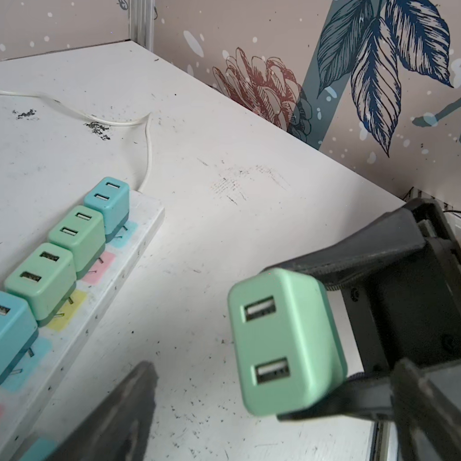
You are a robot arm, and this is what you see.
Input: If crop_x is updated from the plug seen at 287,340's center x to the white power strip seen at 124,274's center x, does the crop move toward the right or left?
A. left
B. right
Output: A.
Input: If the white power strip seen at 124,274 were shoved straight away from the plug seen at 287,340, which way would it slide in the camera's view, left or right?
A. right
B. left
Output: B.
